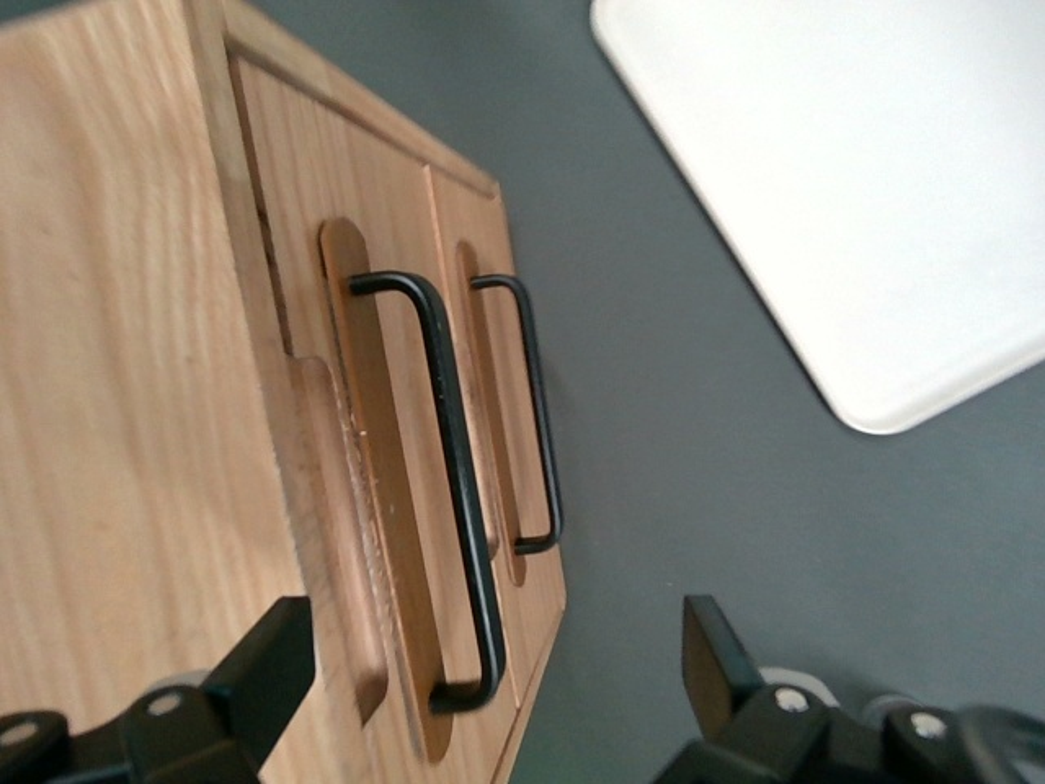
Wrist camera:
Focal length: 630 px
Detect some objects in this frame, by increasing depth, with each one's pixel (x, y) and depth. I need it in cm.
wooden cabinet: [252, 355], 16.2 cm
white tray: [876, 169], 42.9 cm

